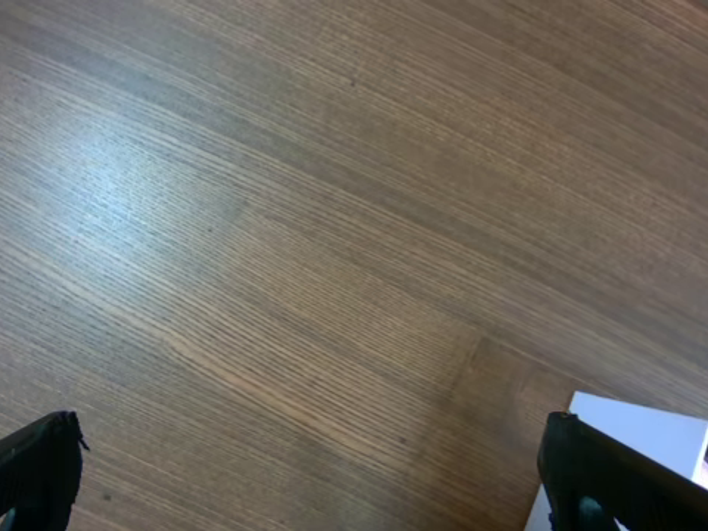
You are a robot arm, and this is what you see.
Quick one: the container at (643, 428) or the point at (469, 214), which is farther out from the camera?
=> The point at (469, 214)
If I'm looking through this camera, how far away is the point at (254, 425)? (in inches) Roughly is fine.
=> 11 in
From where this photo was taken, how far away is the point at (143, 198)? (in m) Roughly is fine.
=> 0.28 m
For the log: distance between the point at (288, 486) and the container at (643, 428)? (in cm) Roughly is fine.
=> 19 cm
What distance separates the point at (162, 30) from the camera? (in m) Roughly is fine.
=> 0.29 m
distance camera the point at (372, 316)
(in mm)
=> 289 mm
